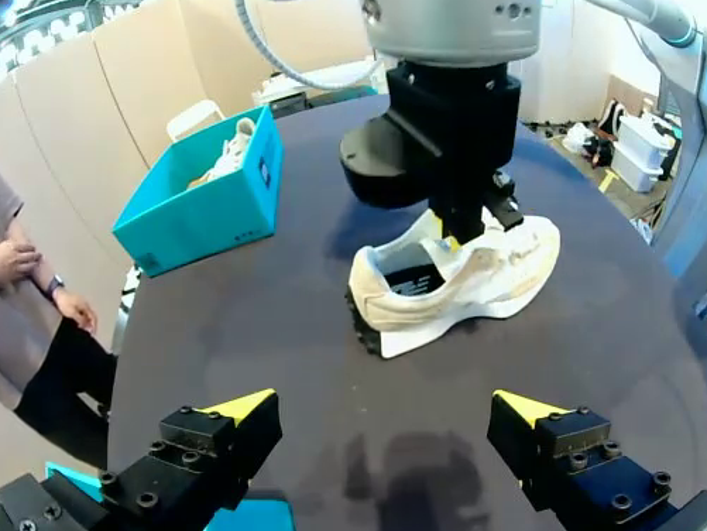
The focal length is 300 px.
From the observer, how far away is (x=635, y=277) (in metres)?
0.30

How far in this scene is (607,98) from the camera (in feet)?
5.95

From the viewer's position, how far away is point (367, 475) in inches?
9.54

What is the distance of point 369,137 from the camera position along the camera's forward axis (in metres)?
0.18

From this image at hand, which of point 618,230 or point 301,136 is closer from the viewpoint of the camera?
point 618,230

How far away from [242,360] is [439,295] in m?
0.26

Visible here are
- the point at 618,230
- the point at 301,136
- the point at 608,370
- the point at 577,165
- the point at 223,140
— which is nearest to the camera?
the point at 608,370

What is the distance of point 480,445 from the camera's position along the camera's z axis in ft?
0.78

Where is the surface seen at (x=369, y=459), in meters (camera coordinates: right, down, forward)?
(0.011, 0.193, 0.253)

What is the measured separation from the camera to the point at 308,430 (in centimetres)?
28.6

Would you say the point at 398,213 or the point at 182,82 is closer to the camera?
the point at 398,213

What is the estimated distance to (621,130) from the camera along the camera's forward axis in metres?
1.43

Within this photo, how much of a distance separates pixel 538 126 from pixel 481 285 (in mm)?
2681

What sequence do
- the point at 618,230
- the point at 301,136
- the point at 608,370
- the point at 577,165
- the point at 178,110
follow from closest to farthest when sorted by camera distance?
the point at 608,370, the point at 618,230, the point at 301,136, the point at 577,165, the point at 178,110

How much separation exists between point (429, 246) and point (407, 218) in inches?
7.11

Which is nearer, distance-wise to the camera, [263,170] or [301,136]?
[263,170]

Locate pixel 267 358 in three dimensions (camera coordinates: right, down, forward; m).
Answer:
(-0.111, 0.114, 0.354)

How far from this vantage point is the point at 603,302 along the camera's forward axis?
297mm

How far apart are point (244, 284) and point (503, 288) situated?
1.199 feet

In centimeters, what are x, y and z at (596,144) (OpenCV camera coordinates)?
(186.0, -100.3, 162.5)

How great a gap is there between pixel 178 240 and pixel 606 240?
2.417 ft

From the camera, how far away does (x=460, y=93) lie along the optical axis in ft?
0.43

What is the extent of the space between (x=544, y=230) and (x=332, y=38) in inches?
88.95
